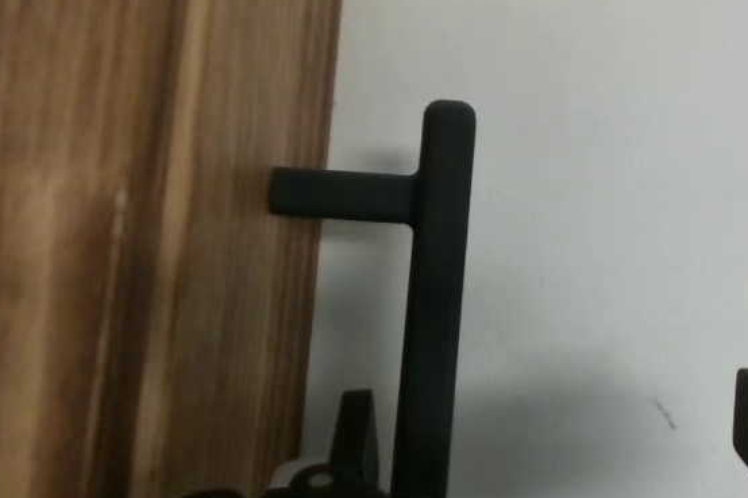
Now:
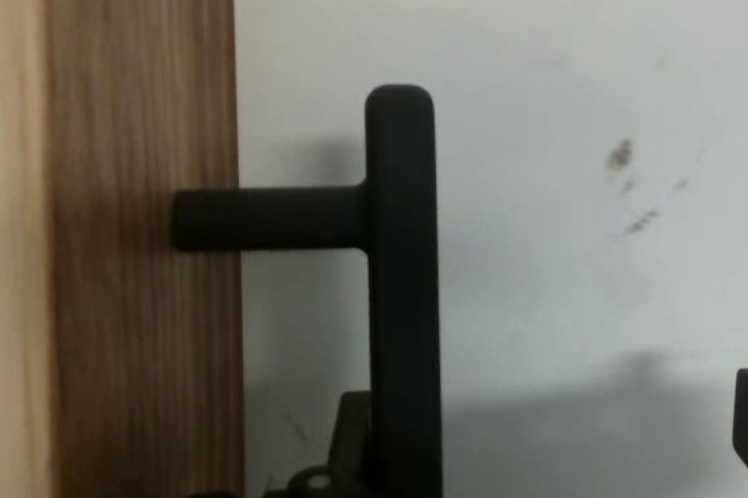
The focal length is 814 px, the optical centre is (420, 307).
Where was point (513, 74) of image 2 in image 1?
out of view
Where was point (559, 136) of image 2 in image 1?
out of view
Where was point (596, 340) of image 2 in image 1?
out of view
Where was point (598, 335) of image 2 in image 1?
out of view
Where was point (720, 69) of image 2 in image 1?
out of view
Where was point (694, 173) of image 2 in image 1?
out of view
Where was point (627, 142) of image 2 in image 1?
out of view
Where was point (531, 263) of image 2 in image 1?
out of view
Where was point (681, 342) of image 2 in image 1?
out of view
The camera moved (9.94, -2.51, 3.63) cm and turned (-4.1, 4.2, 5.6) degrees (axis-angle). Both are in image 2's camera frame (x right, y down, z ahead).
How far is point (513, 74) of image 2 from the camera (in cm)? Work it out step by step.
Match in image 1: out of view, so can't triangulate
Estimated depth ≈ 24.7 cm
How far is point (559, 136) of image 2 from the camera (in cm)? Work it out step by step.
Match in image 1: out of view, so can't triangulate
Estimated depth ≈ 24.6 cm
